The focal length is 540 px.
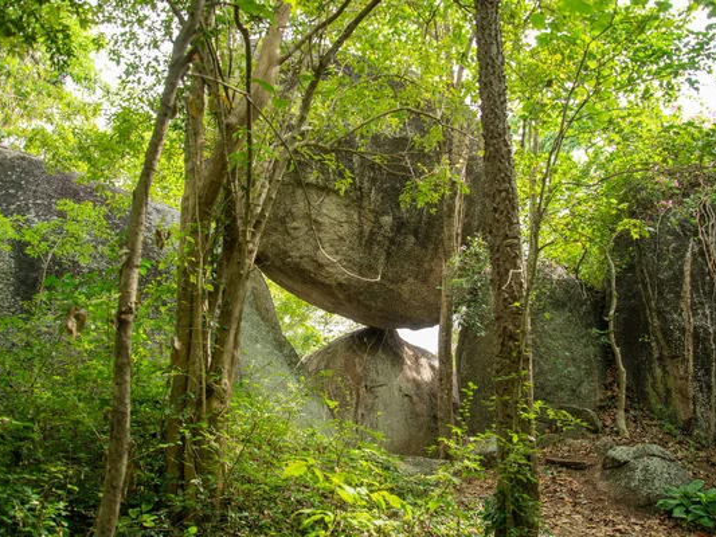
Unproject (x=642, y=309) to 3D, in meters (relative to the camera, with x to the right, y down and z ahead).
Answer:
(4.81, 0.69, 9.03)

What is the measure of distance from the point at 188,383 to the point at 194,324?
0.40 metres

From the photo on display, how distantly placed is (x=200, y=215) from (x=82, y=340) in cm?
118

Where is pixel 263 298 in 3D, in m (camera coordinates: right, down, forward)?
(-1.77, 0.57, 10.31)

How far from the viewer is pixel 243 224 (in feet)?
13.1

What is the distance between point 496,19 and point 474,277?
5.37 metres

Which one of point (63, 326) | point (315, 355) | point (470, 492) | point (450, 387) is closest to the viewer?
point (63, 326)

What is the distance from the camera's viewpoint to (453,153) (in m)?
9.33

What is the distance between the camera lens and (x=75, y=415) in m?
3.27

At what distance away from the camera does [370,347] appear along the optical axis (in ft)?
40.3

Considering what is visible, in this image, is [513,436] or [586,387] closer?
[513,436]

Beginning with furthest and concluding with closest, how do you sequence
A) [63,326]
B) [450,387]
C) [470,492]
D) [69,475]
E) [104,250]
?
[450,387] → [470,492] → [104,250] → [69,475] → [63,326]

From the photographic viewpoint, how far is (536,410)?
3572mm

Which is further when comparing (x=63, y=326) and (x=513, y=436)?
(x=513, y=436)

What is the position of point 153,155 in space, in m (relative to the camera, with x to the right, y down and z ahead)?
(-0.73, -0.40, 1.95)

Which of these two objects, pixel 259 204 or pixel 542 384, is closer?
pixel 259 204

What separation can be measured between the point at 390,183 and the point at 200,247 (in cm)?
710

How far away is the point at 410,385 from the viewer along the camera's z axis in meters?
12.1

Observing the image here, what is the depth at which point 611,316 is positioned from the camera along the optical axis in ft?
28.8

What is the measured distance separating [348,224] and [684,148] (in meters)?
5.67

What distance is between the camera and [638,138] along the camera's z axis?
328 inches

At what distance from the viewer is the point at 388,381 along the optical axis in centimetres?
1189

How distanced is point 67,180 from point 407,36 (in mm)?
5565
